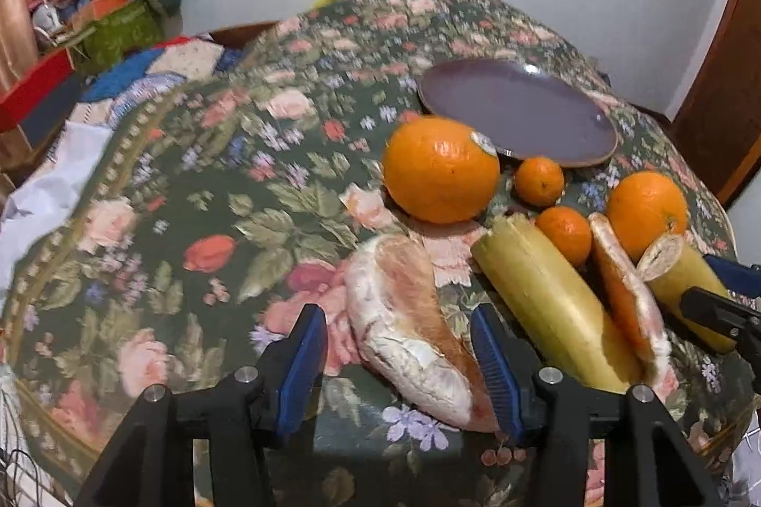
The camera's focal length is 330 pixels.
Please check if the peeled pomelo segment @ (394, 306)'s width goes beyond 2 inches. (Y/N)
N.

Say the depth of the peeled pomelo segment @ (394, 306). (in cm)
10.7 centimeters.

